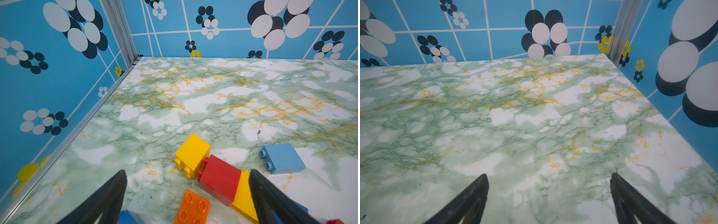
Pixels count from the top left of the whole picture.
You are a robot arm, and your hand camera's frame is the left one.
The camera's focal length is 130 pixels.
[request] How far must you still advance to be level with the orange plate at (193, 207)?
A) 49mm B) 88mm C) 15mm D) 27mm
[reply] C
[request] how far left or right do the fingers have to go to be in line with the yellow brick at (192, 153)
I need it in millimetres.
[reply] 10mm right
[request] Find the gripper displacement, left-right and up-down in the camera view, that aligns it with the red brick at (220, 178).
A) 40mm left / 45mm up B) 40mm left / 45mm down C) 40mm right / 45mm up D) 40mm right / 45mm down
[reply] D
